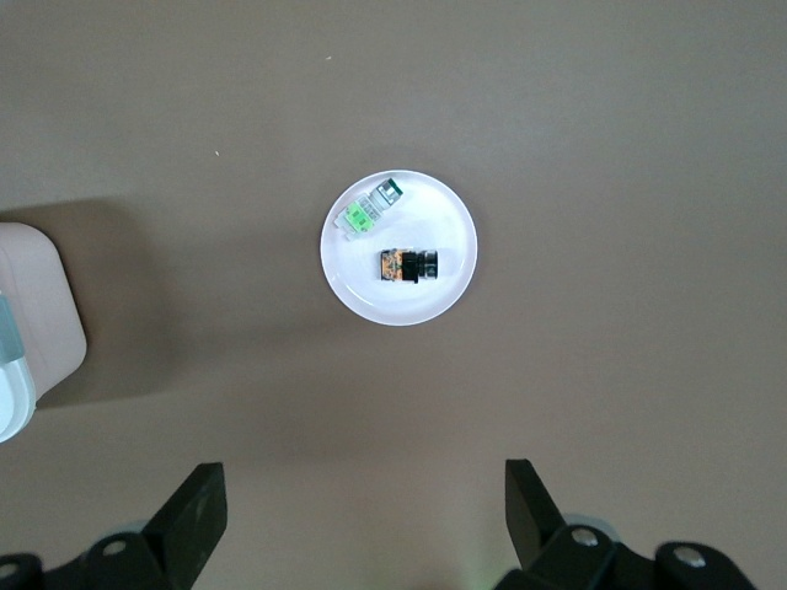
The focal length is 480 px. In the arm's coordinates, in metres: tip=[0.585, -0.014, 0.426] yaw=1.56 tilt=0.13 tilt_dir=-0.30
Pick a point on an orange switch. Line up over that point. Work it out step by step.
Orange switch: pixel (408, 263)
Spot straight below the gripper: (395, 267)
Error right in the image: about 0.016 m
Error up in the image: about 0.004 m
Image right, in the arm's axes = (cos(yaw), sin(yaw)) = (cos(1.56), sin(1.56)) = (0.011, 1.000)
Image up, in the arm's axes = (-sin(yaw), cos(yaw)) = (-1.000, 0.011)
Move = error right * image right + error up * image up = 0.016 * (0.011, 1.000) + 0.004 * (-1.000, 0.011) = (-0.004, 0.016) m
New position = tip + move = (0.585, -0.014) + (-0.004, 0.016) = (0.581, 0.002) m
Distance to move = sqrt((-0.004)^2 + 0.016^2) = 0.016 m
Lined up already (within 0.02 m)? 0.016 < 0.02, so yes
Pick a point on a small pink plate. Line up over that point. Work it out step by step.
Small pink plate: pixel (431, 301)
Spot straight below the gripper: (395, 267)
Error right in the image: about 0.043 m
Error up in the image: about -0.047 m
Image right, in the arm's axes = (cos(yaw), sin(yaw)) = (cos(1.56), sin(1.56)) = (0.011, 1.000)
Image up, in the arm's axes = (-sin(yaw), cos(yaw)) = (-1.000, 0.011)
Move = error right * image right + error up * image up = 0.043 * (0.011, 1.000) + (-0.047) * (-1.000, 0.011) = (0.047, 0.042) m
New position = tip + move = (0.585, -0.014) + (0.047, 0.042) = (0.632, 0.028) m
Distance to move = sqrt(0.047^2 + 0.042^2) = 0.063 m
Lined up already (within 0.02 m)? 0.063 >= 0.02, so no
